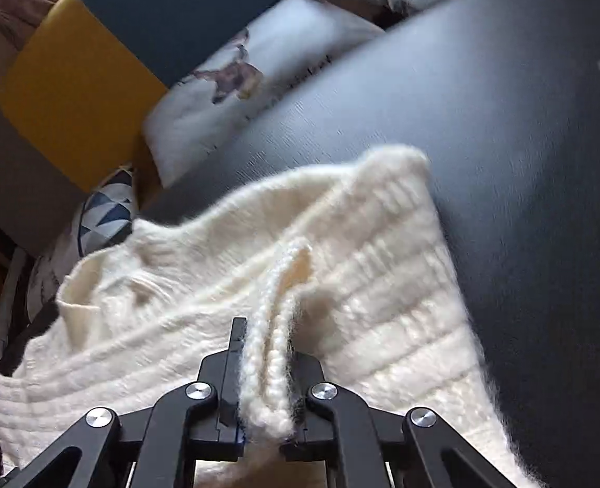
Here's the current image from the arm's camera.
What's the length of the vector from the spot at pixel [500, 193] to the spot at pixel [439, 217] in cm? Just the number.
3.4
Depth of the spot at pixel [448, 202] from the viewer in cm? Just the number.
14.2
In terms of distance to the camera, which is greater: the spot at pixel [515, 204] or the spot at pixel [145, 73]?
spot at pixel [145, 73]
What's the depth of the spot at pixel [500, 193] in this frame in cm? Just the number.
12.9
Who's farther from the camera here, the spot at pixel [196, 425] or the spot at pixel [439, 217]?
spot at pixel [439, 217]
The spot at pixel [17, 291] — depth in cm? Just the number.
69.5
